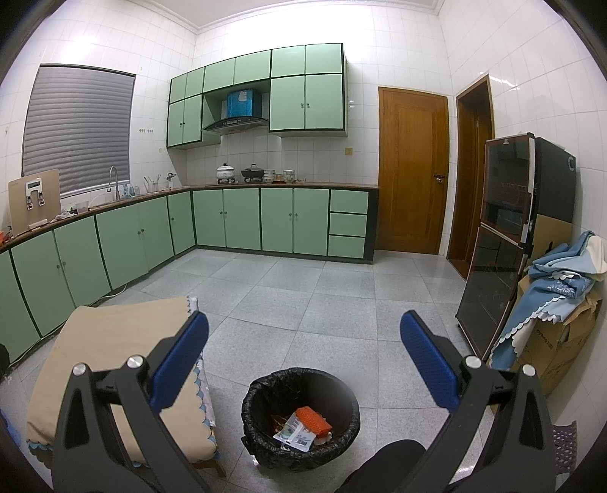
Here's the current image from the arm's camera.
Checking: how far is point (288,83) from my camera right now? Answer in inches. 77.2 in
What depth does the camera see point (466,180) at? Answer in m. 2.122 m
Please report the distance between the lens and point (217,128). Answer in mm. 2286 mm
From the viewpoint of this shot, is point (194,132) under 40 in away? no
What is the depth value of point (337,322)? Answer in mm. 1415 mm
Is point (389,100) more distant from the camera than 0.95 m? yes
